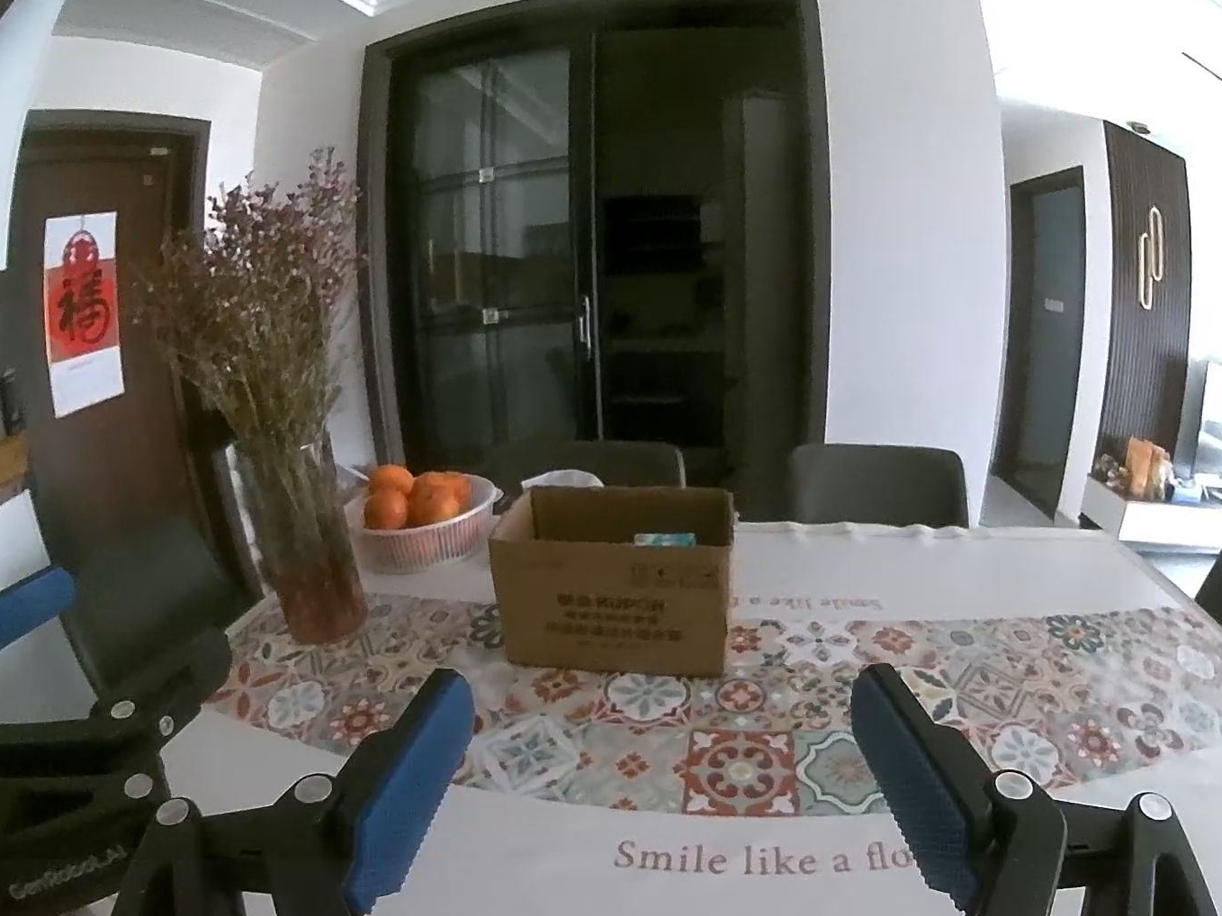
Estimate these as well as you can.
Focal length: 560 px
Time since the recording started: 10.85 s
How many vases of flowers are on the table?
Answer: One
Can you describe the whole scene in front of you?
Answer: A dining table with a patterned tablecloth holds a cardboard box, a basket of orange fruit and a tall glass vase of dried flowers. Behind it are chairs and a dark-framed sliding glass door, with a brown door on the left and a hallway on the right. Black gripper fingers with blue pads show in the foreground.
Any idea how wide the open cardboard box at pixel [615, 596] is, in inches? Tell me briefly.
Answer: Around 9.1 in, I'd say.
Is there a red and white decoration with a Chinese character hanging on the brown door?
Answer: Yes, there is.
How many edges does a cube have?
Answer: 12 edges
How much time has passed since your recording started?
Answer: 10.85 s
